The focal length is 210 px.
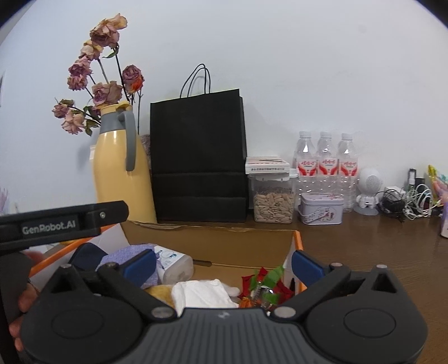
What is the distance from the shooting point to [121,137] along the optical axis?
398 millimetres

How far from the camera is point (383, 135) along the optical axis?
0.491m

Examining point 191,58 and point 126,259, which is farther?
point 191,58

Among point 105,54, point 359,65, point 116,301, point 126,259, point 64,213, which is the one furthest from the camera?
point 105,54

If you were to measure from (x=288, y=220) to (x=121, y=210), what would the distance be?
1.350ft

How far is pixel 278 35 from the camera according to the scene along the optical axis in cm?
46.5

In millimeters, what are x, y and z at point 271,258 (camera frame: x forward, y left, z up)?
(311, -73, -87)

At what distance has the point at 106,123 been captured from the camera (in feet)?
1.292

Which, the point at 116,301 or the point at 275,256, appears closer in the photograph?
the point at 116,301

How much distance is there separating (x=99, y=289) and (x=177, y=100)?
0.518 metres

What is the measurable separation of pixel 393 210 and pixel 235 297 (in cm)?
56.0

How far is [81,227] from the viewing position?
11.5cm

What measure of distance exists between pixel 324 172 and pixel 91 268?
56.3 centimetres

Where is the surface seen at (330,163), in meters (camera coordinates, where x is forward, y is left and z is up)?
(0.508, -0.288, 0.104)

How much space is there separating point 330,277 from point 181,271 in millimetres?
239

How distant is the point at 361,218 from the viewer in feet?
1.588

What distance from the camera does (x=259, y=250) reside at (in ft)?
1.026

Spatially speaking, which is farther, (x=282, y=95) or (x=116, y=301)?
(x=282, y=95)

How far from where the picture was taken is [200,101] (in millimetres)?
472

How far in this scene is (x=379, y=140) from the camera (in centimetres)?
49.8

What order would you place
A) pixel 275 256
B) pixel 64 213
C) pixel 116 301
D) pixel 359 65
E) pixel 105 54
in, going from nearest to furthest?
pixel 116 301
pixel 64 213
pixel 275 256
pixel 359 65
pixel 105 54

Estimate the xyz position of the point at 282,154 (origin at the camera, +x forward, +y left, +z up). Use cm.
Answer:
(57.8, -16.7, 13.7)

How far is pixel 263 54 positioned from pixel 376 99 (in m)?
0.377
